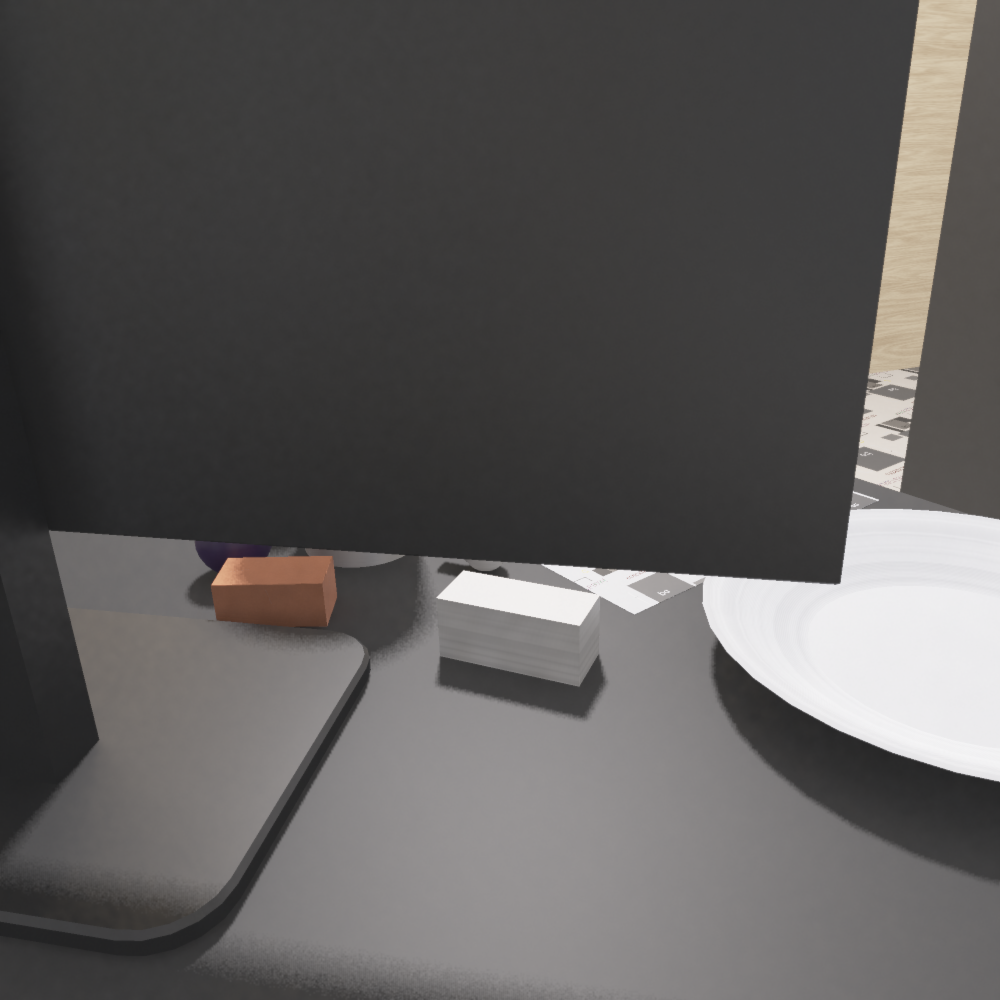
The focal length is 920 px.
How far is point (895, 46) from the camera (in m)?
0.21
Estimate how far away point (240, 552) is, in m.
0.47
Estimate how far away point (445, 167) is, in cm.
23.9
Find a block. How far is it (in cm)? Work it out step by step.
Pixel: (519, 626)
Edge pixels: (437, 613), (598, 642)
Size in the image = √((598 − 437)² + (642 − 613)²) = 164 px
True size ≈ 7.1 cm
Distance = focal length × true size / size in the image = 920 × 7.1 / 164 = 39.8 cm
